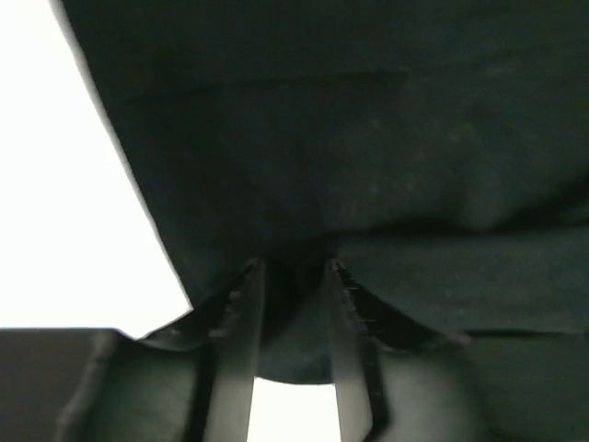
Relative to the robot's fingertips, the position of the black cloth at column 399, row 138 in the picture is higher.
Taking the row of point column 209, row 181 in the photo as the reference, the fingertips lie below it.
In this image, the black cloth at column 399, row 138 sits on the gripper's right.
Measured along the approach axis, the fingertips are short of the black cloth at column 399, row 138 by 1.1 cm.
